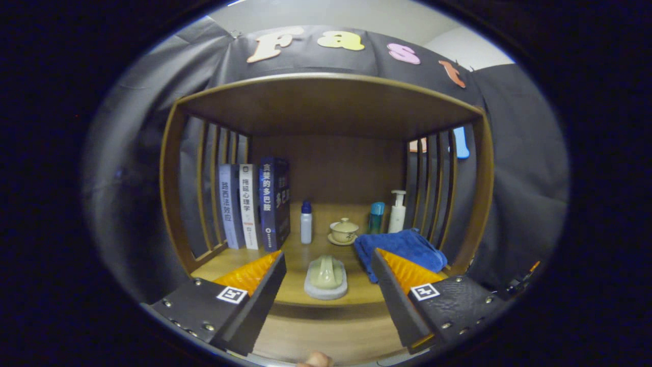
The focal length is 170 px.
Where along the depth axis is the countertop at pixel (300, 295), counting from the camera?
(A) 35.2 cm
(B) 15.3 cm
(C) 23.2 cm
(C) 23.2 cm
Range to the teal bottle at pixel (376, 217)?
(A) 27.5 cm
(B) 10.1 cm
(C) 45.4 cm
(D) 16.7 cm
(C) 45.4 cm
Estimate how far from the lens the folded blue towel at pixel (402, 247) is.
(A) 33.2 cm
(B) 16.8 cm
(A) 33.2 cm
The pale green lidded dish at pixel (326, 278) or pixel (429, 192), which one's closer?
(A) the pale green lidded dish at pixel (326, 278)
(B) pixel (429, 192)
(A) the pale green lidded dish at pixel (326, 278)
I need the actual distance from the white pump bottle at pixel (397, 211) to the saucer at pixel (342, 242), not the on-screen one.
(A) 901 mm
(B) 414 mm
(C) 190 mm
(C) 190 mm
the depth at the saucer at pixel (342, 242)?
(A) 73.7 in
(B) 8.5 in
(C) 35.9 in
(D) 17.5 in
(D) 17.5 in
